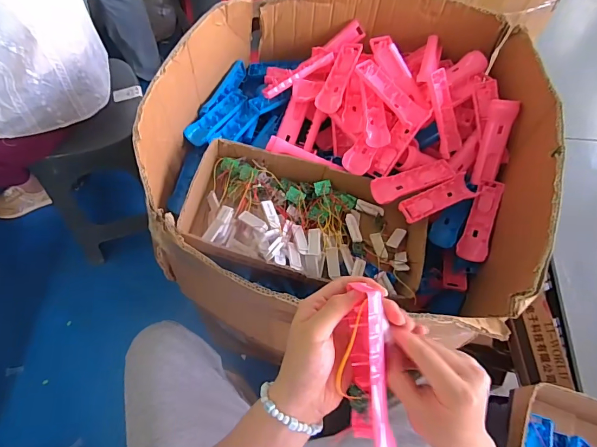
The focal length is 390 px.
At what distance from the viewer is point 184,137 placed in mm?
795

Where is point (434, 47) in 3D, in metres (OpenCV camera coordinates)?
(0.270, -0.352, 0.823)

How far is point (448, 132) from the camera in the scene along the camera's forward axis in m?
0.76

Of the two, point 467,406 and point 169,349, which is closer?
point 467,406

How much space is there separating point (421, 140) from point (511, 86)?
0.18 metres

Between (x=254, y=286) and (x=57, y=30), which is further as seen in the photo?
(x=57, y=30)

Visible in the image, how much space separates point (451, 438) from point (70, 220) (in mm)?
1169

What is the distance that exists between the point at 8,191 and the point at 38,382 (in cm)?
66.7

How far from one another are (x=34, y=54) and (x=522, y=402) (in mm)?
1026

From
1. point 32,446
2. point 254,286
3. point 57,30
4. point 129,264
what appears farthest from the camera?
point 129,264

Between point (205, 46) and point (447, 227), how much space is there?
57.7cm

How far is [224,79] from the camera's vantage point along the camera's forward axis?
0.87 metres

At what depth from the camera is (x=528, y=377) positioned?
88.2 centimetres

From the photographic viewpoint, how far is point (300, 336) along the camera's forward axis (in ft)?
1.12

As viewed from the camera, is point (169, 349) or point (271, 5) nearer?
point (169, 349)

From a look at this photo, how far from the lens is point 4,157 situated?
838 millimetres

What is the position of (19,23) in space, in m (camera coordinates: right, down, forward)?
(-0.478, -0.342, 0.655)

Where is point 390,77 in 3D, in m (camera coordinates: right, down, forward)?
(0.170, -0.274, 0.765)

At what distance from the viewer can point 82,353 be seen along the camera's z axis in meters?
1.18

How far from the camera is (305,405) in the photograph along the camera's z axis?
339 millimetres

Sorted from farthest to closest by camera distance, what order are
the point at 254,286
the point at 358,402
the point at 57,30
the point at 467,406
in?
the point at 57,30, the point at 254,286, the point at 358,402, the point at 467,406

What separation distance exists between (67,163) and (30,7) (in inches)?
15.63

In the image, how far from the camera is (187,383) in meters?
0.64
